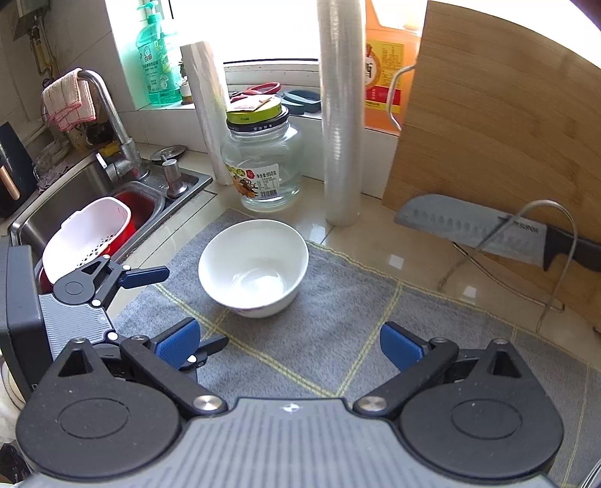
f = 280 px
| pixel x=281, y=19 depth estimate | 397 mm |
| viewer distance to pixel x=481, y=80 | 179 mm |
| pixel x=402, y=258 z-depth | 318 mm |
